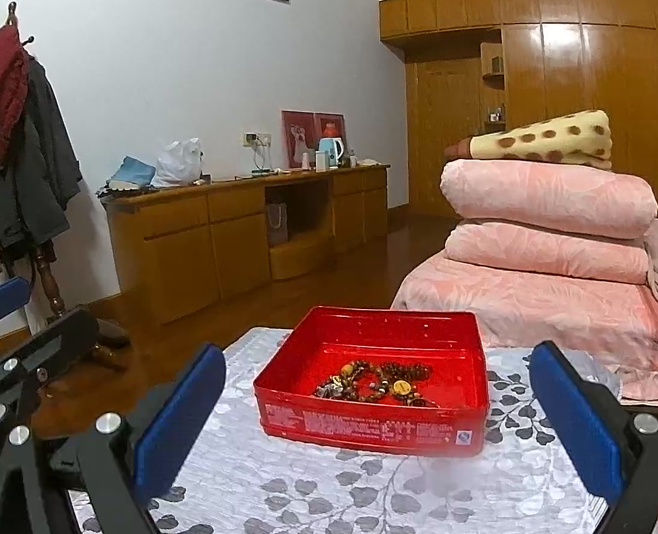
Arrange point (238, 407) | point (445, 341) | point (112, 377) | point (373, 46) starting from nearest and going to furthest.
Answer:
point (238, 407) < point (445, 341) < point (112, 377) < point (373, 46)

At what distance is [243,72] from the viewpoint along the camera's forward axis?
2.271 metres

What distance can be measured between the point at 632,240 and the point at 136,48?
7.979 feet

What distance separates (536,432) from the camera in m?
0.343

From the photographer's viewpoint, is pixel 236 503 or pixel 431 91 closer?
pixel 236 503

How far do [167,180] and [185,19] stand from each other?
108.9cm

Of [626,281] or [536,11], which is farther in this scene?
[536,11]

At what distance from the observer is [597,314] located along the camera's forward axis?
2.290 ft

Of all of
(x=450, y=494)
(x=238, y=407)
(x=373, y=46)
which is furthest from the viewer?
(x=373, y=46)

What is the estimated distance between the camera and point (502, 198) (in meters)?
0.938

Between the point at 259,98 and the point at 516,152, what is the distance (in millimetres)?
2019

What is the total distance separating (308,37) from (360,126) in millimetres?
1036

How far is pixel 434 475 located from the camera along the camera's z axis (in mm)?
319

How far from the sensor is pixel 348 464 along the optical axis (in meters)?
0.349

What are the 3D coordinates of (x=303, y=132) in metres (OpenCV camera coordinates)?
(-0.219, -1.062, 2.820)

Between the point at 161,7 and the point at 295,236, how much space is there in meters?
1.729

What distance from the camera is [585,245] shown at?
0.838 m

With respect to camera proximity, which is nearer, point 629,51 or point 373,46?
point 629,51

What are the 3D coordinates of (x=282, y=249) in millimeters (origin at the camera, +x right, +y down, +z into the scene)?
(-272, -101, 2186)

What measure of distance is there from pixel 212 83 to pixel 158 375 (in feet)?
5.787

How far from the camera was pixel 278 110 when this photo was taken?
2588 millimetres

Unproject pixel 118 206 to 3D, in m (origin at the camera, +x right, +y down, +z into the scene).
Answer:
(-1.057, -0.278, 1.623)

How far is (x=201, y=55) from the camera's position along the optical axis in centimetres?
198.5
